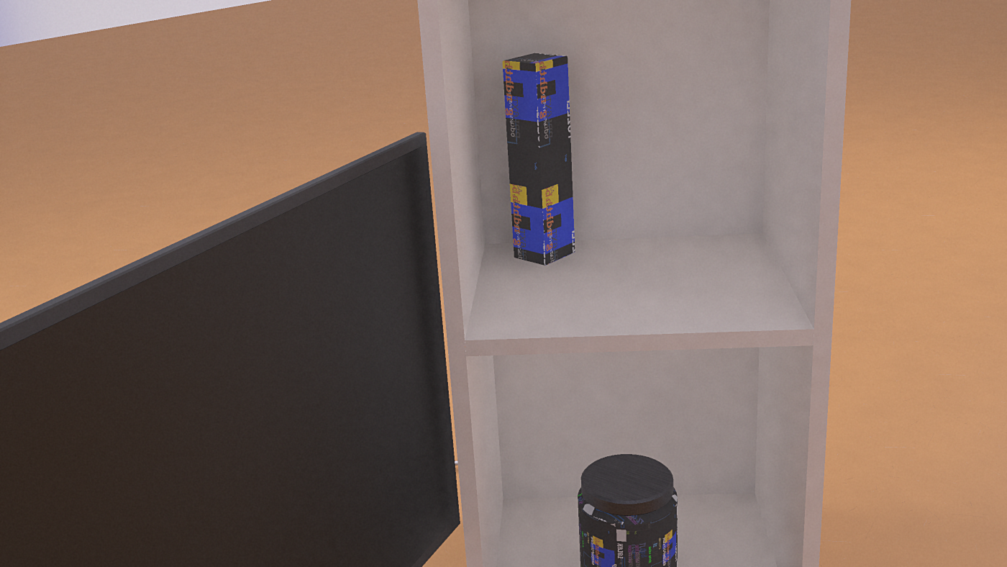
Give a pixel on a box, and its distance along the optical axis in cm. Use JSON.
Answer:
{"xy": [539, 156], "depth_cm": 93.4}

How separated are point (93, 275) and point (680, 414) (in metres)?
1.266

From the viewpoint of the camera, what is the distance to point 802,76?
2.682 ft

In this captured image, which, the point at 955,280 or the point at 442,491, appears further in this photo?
the point at 955,280

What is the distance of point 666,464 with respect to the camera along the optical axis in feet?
3.667

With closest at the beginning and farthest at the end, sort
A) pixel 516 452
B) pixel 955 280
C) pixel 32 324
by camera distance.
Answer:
pixel 32 324
pixel 516 452
pixel 955 280

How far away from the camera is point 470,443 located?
861 millimetres

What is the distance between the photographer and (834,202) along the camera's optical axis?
2.531 feet

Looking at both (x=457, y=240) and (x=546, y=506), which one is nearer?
(x=457, y=240)

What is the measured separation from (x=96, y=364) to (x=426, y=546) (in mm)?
402

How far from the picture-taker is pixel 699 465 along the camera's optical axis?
111.6 centimetres

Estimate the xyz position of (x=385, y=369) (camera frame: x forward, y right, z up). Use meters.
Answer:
(0.778, -0.086, -0.063)

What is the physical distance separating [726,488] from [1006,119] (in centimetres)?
189.1

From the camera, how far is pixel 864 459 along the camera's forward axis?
1.199 m

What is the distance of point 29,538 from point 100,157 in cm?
248.7

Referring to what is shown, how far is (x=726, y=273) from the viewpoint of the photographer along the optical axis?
36.54 inches

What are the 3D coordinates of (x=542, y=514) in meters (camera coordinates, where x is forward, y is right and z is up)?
(1.111, 0.041, -0.242)

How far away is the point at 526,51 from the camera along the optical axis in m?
0.969
